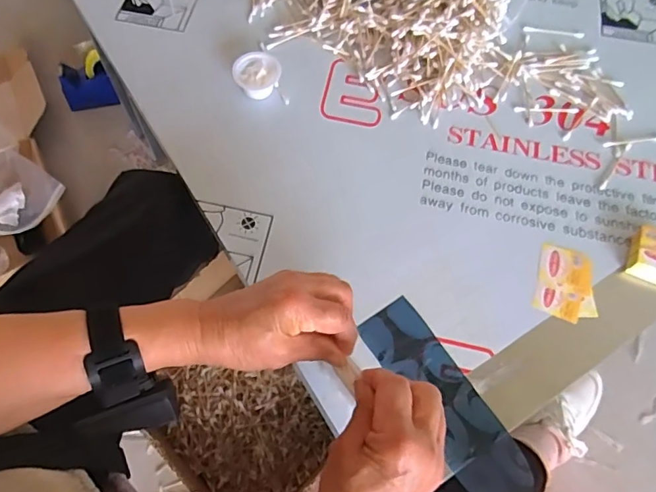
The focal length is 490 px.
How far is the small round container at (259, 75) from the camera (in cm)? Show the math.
Endpoints: (231, 73), (281, 73)
True size: about 5.8 cm
Size in the image = 281 - 231 = 50 px
Distance from the camera = focal length * true size / size in the image = 490 * 5.8 / 50 = 56.8 cm
